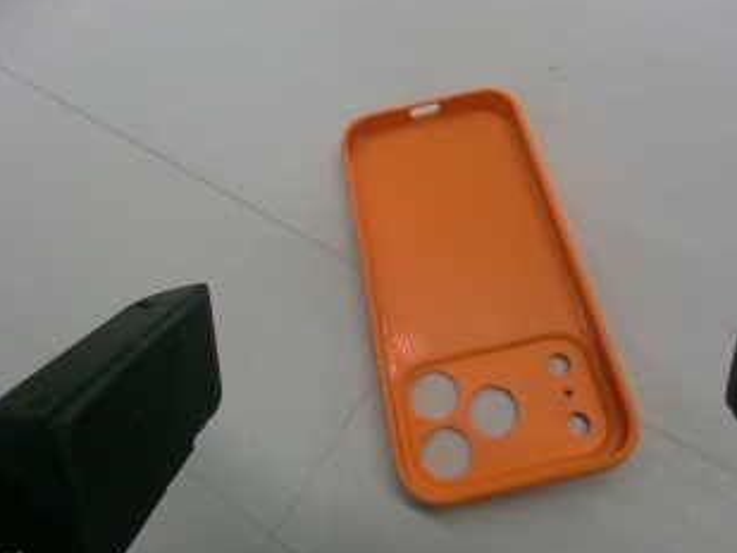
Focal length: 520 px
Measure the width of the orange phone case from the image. About 78 millimetres
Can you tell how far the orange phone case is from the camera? About 190 millimetres
